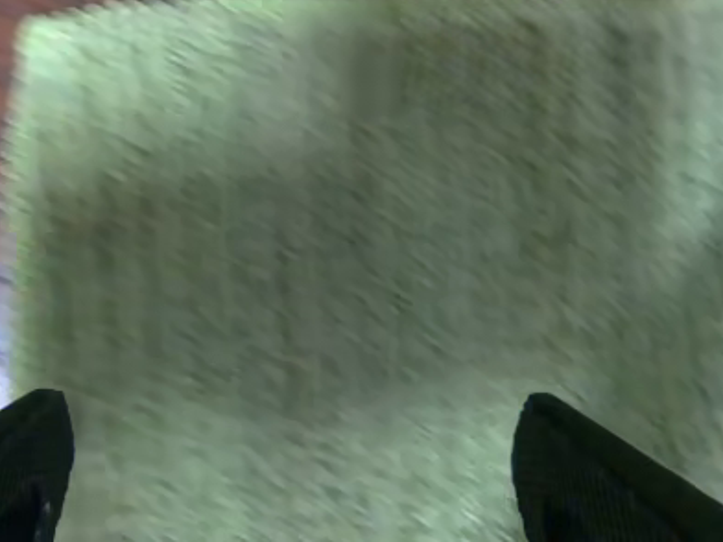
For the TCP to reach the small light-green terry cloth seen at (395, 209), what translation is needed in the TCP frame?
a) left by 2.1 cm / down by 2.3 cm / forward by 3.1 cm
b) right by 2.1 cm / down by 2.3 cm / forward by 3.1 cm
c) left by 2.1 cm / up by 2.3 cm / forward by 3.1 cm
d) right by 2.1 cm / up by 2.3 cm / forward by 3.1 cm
d
